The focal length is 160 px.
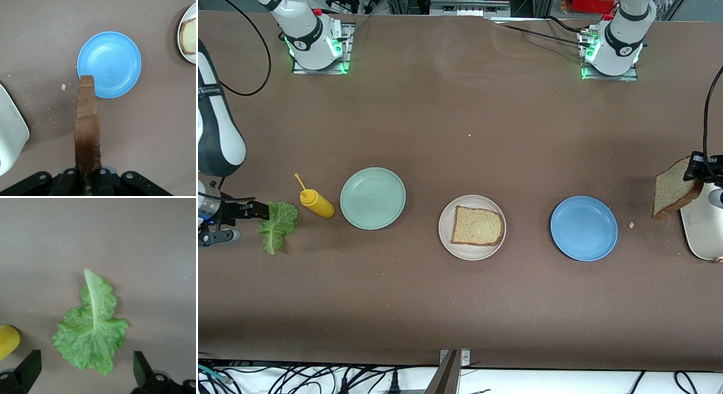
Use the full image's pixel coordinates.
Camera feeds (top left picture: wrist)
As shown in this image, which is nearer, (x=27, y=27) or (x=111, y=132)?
(x=27, y=27)

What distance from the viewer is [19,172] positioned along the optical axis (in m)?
0.556

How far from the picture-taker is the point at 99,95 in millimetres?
505

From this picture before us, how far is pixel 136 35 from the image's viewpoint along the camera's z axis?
19.23 inches

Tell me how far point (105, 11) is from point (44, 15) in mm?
170

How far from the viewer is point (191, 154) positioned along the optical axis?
664 millimetres

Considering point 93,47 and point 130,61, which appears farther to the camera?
point 130,61

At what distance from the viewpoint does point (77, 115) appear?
0.431 feet

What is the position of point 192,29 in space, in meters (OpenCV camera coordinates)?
(0.295, -0.212, 0.486)

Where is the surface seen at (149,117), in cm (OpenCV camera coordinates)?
(19.1, 7.2, 58.0)

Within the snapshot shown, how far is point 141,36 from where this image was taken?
19.35 inches

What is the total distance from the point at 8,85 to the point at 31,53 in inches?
4.60

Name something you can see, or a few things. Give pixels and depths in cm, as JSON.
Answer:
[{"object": "blue plate", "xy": [109, 64], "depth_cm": 49.2}]

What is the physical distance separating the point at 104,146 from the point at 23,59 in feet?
1.302

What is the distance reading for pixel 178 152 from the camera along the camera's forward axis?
650 millimetres

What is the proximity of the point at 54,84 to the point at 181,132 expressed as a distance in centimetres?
52.3

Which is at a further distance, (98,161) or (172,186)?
(172,186)

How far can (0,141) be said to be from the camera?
1.156 ft
